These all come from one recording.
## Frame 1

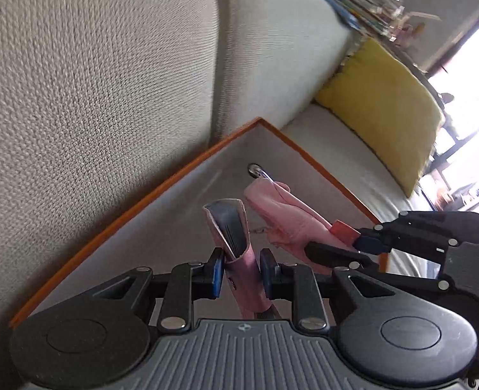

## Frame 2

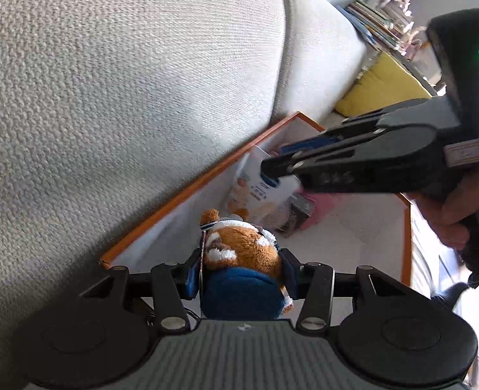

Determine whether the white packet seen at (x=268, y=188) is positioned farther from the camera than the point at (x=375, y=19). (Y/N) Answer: N
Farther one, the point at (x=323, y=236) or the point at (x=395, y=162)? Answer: The point at (x=323, y=236)
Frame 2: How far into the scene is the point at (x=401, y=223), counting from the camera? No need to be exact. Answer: 29 cm
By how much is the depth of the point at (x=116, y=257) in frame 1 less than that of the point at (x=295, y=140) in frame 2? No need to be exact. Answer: 16 cm
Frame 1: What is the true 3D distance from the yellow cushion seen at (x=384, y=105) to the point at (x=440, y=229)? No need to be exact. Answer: 64 cm
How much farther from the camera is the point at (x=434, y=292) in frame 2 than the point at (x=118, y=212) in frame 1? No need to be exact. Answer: 33 cm
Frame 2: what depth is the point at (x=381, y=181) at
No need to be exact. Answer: 11 cm
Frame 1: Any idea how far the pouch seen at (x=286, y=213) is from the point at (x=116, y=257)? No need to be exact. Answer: 14 cm
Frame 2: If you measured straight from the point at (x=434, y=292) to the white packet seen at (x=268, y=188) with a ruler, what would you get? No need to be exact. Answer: 65 cm
